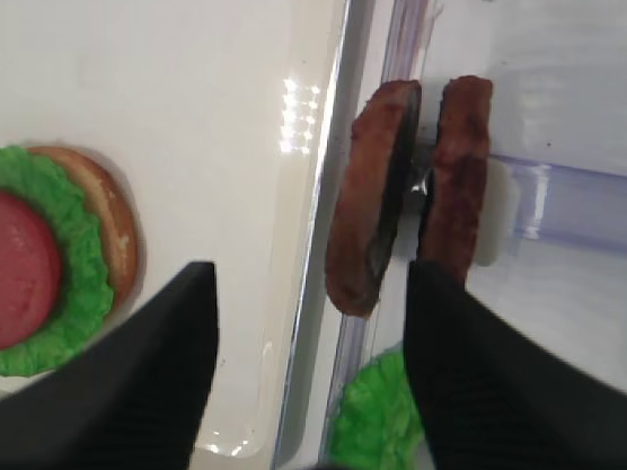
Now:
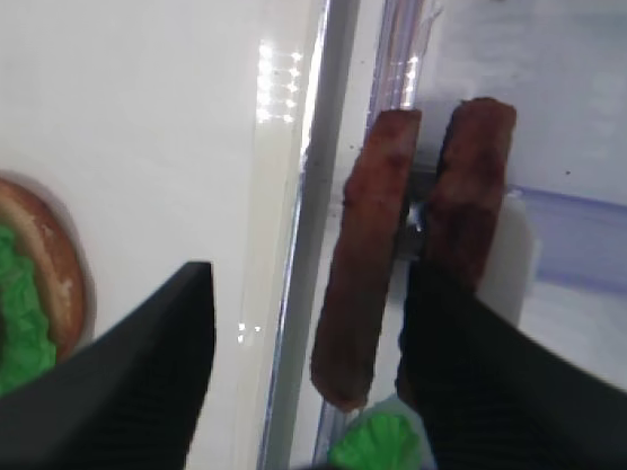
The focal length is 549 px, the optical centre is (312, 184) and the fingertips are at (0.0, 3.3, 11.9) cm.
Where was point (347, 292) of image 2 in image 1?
[354, 202]
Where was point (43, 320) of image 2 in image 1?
[104, 268]
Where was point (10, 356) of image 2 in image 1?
[74, 300]
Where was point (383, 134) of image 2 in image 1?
[384, 91]
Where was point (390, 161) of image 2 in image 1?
[388, 107]
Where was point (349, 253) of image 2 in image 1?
[355, 175]
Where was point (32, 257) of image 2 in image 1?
[97, 214]
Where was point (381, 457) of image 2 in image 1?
[388, 392]
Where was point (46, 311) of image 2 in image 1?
[107, 260]
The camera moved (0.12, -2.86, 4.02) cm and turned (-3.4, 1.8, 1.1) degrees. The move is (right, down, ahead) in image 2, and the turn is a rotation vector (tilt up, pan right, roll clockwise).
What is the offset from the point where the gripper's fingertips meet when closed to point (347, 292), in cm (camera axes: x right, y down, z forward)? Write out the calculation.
In image 1: (354, 202)
Lens distortion: small
With the camera's turn undone = (354, 202) rotated by (3.4, -1.8, -1.1) degrees = (337, 169)
Parallax in y = 169 - 292 = -123 px
Pixels from centre = 169 - 184 = -15 px
Depth = (focal length * move down - pixels from centre * move ahead) / parallax = (549 * (-2.86) - (-15) * 4.02) / (-123) = (-1570.14 - (-60.3)) / (-123) = -1509.84 / (-123) = 12.3 cm
Right of the camera = (x - centre x) * depth / focal length = (347 - 312) * 12.3 / 549 = 0.8 cm
Down from the camera = (y - centre y) * depth / focal length = (292 - 184) * 12.3 / 549 = 2.4 cm
Offset = (right, down, depth) - fingertips = (0.8, 2.4, 12.3) - (0.0, 3.3, 11.9) = (0.8, -0.9, 0.4) cm
Is that point where the fingertips would close? maybe
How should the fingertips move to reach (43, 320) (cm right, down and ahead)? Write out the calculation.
In image 1: (104, 268)
Lens distortion: small
With the camera's turn undone = (104, 268) rotated by (3.4, -1.8, -1.1) degrees = (87, 240)
Parallax in y = 240 - 320 = -80 px
Pixels from centre = 240 - 184 = 56 px
Depth = (focal length * move down - pixels from centre * move ahead) / parallax = (549 * (-2.86) - 56 * 4.02) / (-80) = (-1570.14 - 225.12) / (-80) = -1795.26 / (-80) = 22.4 cm
Right of the camera = (x - centre x) * depth / focal length = (43 - 312) * 22.4 / 549 = -11.0 cm
Down from the camera = (y - centre y) * depth / focal length = (320 - 184) * 22.4 / 549 = 5.5 cm
Offset = (right, down, depth) - fingertips = (-11.0, 5.5, 22.4) - (0.0, 3.3, 11.9) = (-11.0, 2.2, 10.5) cm
Is that point where the fingertips would close? no
